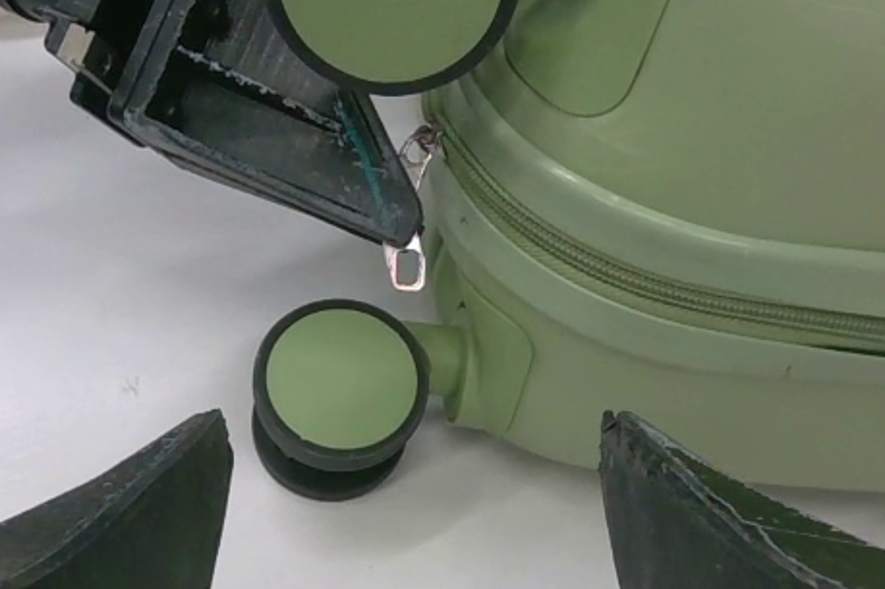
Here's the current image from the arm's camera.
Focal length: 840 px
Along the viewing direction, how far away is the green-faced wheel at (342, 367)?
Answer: 25.7 cm
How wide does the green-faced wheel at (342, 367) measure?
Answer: 5.1 cm
